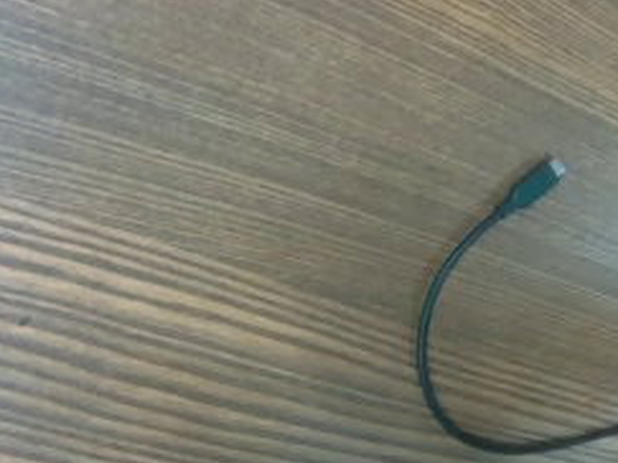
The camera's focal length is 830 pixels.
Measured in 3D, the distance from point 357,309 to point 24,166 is 13.4 centimeters.
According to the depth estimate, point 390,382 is 36.3 centimeters from the camera.
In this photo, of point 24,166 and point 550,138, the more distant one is point 550,138.
